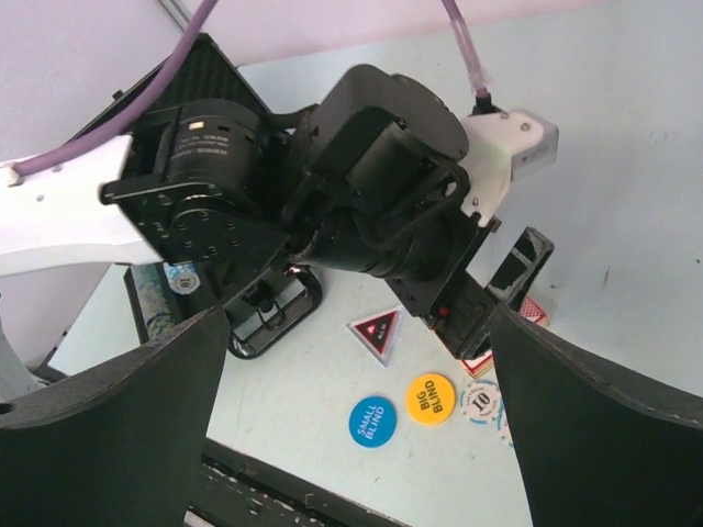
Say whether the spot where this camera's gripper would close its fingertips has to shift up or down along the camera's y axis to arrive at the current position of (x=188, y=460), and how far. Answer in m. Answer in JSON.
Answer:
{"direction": "down", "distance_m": 0.031}

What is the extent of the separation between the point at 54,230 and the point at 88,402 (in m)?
0.199

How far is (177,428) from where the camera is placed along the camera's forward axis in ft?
0.358

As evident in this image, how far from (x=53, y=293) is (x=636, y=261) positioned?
0.907 metres

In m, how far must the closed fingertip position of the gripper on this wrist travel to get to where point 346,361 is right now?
0.390

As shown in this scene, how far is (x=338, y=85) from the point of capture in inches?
9.12

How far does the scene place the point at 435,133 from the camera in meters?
0.228

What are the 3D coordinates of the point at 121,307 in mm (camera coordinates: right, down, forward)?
(-371, 72, 769)

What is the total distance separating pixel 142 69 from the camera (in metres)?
0.942

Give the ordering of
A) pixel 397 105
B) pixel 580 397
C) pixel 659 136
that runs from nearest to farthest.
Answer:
pixel 580 397
pixel 397 105
pixel 659 136

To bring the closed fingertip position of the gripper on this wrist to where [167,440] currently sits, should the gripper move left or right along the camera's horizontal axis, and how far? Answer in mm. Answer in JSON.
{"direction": "left", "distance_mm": 42}

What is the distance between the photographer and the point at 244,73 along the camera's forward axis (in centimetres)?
101.1

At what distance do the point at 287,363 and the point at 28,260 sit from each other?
0.343 metres

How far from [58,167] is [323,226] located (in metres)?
0.141

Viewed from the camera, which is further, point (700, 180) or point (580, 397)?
point (700, 180)

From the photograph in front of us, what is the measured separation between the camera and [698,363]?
377 mm

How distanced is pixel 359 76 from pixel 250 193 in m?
0.076

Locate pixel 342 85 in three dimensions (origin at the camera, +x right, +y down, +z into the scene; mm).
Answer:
(-4, -86, 229)

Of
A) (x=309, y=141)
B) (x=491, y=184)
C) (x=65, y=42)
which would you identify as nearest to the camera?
(x=309, y=141)

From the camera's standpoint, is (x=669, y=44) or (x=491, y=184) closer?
(x=491, y=184)

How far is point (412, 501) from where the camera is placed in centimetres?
42.1

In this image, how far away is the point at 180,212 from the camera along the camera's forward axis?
22.5cm

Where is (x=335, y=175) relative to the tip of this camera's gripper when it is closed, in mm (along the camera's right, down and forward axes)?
(-10, -61, 87)

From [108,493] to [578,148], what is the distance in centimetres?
57.5

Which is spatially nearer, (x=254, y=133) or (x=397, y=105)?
(x=397, y=105)

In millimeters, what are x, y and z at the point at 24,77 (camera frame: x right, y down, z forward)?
(-536, -306, 781)

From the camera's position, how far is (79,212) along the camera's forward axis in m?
0.233
